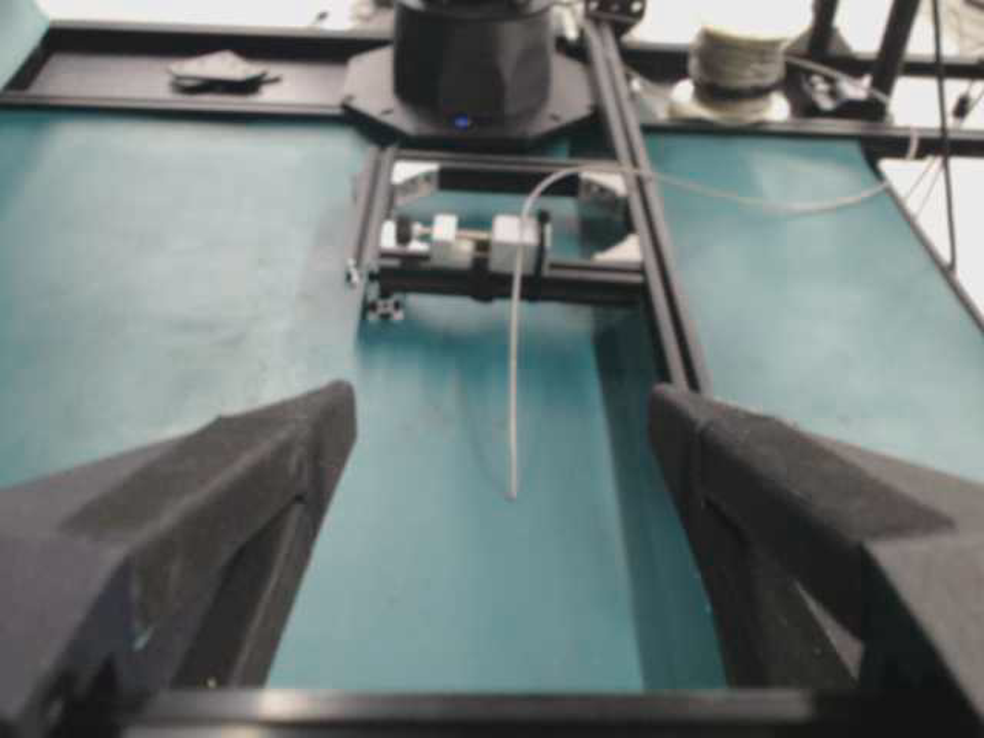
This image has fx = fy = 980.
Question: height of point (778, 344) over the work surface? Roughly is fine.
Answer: approximately 0 inches

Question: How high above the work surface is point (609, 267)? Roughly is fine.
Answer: approximately 1 inch

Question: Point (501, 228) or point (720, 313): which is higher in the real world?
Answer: point (501, 228)

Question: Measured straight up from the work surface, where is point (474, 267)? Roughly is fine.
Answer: approximately 1 inch

